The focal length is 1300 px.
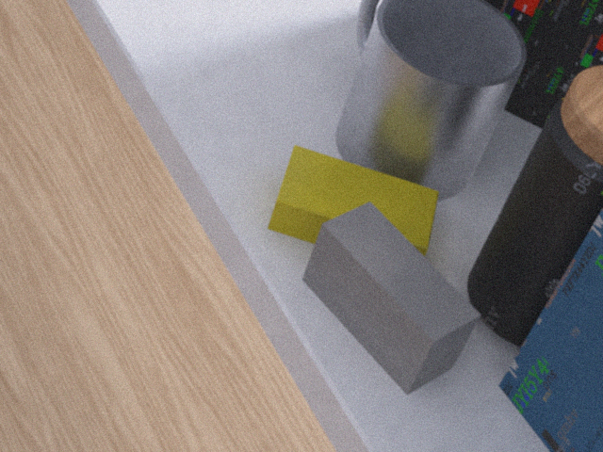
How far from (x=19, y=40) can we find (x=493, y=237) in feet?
4.752

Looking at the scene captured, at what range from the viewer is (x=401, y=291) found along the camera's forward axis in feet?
1.979

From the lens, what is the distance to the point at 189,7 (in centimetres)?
77.8

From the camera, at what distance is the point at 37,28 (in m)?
1.986

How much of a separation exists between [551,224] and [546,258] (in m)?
0.020

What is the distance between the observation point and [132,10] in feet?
2.502

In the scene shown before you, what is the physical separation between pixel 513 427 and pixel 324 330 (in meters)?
0.101

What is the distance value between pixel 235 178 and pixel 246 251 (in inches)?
1.96

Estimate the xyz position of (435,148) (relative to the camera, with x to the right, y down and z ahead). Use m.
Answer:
(0.070, -0.041, 0.679)

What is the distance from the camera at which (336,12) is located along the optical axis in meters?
0.808

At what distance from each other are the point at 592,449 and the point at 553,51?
0.831 ft

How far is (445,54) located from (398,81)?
0.082 m

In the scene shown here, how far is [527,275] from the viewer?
617 millimetres

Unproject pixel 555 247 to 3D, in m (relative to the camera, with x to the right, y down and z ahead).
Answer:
(0.117, 0.010, 0.598)

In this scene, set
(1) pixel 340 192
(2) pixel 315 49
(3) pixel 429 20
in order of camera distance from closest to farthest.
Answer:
1. (1) pixel 340 192
2. (3) pixel 429 20
3. (2) pixel 315 49

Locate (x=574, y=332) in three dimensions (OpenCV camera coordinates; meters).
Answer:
(0.121, 0.048, 0.577)

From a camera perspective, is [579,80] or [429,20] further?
[429,20]

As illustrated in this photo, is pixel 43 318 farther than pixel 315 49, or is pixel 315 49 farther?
pixel 43 318

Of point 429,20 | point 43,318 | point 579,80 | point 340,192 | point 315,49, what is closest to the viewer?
point 579,80

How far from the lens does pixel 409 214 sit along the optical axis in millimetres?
668

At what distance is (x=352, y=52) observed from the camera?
78.5cm

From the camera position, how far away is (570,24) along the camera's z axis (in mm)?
726
